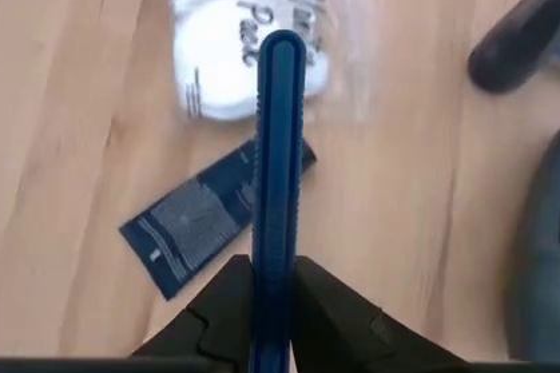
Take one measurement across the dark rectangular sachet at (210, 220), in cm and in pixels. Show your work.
True size ≈ 3.8 cm
Endpoints: (183, 182), (227, 244)
Size in pixels = sqrt((227 - 183)^2 + (244 - 182)^2) = 76 px
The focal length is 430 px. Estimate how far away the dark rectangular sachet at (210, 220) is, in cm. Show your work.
Distance = focal length * true size / size in pixels = 430 * 3.8 / 76 = 21.5 cm
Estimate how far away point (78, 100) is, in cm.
24.7
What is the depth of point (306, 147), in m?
0.213
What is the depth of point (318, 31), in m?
0.217
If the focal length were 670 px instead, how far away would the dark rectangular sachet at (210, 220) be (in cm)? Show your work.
Distance = focal length * true size / size in pixels = 670 * 3.8 / 76 = 33.5 cm
